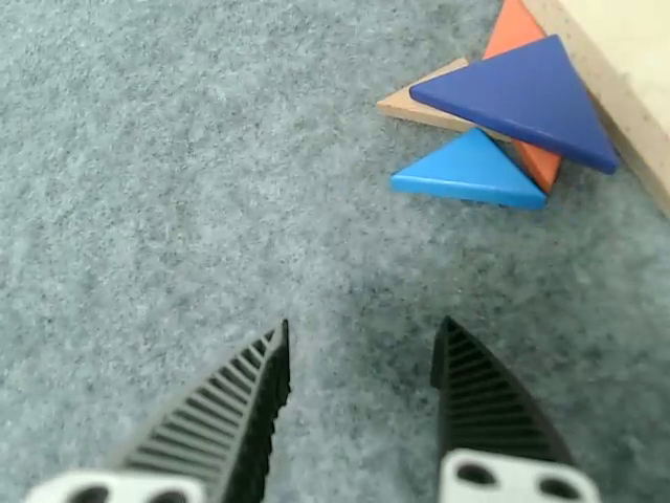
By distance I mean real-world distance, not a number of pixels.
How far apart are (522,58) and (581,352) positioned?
84 mm

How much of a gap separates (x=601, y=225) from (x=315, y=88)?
10.5 centimetres

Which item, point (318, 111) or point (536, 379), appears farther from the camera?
point (318, 111)

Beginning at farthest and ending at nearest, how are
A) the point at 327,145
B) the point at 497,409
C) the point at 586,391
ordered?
1. the point at 327,145
2. the point at 586,391
3. the point at 497,409

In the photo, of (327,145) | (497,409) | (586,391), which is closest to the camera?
(497,409)

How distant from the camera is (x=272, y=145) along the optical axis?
0.175 m

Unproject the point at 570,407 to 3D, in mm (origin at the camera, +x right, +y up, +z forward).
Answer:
(65, -42, 126)

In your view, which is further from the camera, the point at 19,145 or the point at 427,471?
the point at 19,145

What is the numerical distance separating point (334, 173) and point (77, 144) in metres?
0.117

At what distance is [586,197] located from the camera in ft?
0.446

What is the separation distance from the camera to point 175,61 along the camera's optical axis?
0.200 m

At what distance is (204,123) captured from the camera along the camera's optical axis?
0.613 ft

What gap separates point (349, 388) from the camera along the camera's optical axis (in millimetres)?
143

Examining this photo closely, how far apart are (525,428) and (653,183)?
7.7cm

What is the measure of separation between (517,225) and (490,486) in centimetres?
8.4

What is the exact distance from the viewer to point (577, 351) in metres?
0.128

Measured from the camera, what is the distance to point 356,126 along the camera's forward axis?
0.166 metres

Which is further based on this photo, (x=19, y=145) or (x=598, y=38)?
(x=19, y=145)

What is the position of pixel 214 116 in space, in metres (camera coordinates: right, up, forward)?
(-0.043, 0.050, 0.187)

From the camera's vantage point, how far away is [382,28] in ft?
0.571

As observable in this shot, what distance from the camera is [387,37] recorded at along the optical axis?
0.566 feet

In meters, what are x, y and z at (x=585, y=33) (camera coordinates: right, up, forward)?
(0.073, 0.059, 0.133)

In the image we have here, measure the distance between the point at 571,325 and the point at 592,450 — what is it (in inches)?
1.25
